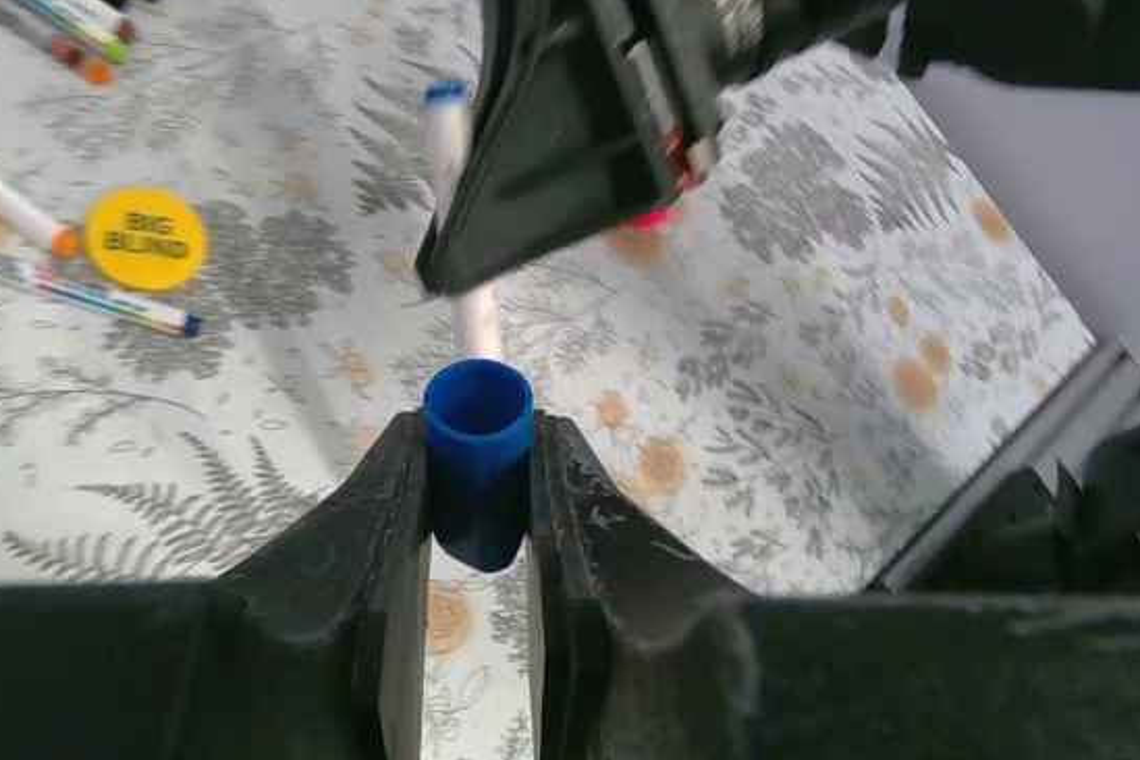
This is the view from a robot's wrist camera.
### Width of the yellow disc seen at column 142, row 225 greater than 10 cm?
no

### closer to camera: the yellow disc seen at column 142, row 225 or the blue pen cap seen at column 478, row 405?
the blue pen cap

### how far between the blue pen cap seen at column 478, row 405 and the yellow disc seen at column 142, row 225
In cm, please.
approx. 30.2 cm

